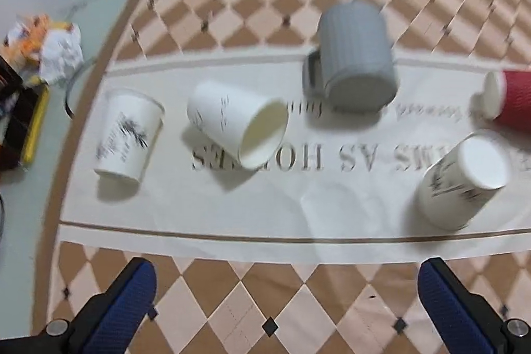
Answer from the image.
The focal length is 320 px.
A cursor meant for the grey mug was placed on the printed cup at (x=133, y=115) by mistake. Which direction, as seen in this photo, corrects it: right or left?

Right

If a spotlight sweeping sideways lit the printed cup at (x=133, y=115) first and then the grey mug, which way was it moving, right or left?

Right

